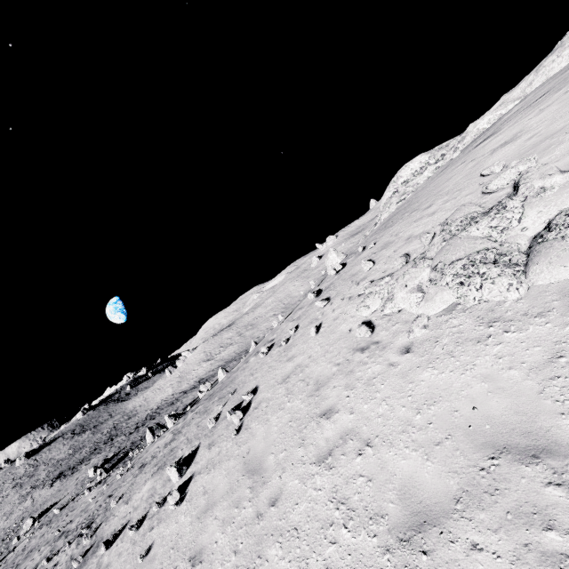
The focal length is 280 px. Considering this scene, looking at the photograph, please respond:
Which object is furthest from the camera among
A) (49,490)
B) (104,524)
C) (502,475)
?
(49,490)

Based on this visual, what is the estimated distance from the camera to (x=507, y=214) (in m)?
6.65

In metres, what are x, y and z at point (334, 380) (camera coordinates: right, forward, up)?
(1.33, 7.55, -2.54)

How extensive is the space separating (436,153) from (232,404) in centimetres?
2037

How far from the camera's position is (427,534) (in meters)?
3.64

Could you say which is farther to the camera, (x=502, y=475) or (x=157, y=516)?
(x=157, y=516)

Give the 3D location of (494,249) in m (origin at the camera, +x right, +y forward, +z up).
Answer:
(4.64, 6.28, 0.78)

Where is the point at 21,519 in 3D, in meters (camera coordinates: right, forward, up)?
(-37.40, 40.50, -33.48)

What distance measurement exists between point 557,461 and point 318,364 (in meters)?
5.97

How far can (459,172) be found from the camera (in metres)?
12.3

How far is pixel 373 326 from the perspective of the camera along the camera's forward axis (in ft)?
26.5

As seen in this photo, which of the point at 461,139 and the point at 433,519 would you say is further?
the point at 461,139

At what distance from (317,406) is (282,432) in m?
1.24

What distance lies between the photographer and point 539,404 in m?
3.82

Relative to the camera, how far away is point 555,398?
3748 mm

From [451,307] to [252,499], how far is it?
614 cm

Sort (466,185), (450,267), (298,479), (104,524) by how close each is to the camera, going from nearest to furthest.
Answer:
1. (298,479)
2. (450,267)
3. (466,185)
4. (104,524)

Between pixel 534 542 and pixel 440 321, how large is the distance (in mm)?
3870

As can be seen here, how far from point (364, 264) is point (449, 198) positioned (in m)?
3.97

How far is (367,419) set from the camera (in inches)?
225

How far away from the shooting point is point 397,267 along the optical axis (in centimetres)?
980

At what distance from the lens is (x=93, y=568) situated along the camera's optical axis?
31.0ft

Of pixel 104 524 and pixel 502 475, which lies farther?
pixel 104 524
